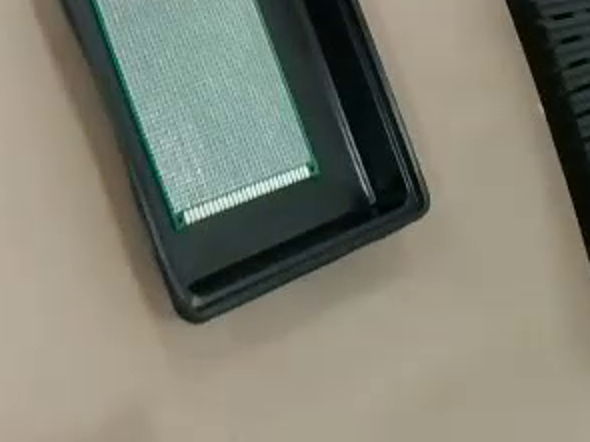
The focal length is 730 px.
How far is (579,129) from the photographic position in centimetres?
42.5

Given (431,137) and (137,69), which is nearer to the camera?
(137,69)

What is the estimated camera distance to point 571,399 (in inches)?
16.83

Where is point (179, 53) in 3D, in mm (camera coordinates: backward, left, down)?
(-325, 53, -78)

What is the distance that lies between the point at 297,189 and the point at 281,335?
0.07m

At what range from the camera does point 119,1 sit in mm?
314

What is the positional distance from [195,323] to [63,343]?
57 millimetres

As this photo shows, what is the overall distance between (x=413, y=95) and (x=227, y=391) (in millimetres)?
188

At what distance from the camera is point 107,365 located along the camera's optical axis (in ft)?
0.96

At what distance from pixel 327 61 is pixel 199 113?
7.1 cm

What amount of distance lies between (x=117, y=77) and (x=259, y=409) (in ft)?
0.53

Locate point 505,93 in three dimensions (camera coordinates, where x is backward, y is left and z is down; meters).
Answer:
(-0.424, -0.126, -0.080)

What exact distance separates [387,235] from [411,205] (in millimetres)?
32

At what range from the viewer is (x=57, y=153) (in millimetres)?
293

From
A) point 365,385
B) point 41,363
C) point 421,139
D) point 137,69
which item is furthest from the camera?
point 421,139

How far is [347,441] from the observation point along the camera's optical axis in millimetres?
345

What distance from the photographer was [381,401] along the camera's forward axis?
35.8 centimetres

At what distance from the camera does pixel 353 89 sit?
1.139 feet

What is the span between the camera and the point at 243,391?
322mm

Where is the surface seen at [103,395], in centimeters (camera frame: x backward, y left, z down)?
(-29.1, 8.2, 7.2)

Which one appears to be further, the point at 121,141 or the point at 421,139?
the point at 421,139

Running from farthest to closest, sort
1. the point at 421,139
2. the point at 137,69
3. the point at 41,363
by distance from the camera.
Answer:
the point at 421,139
the point at 137,69
the point at 41,363

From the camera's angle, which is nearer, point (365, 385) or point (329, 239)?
point (329, 239)
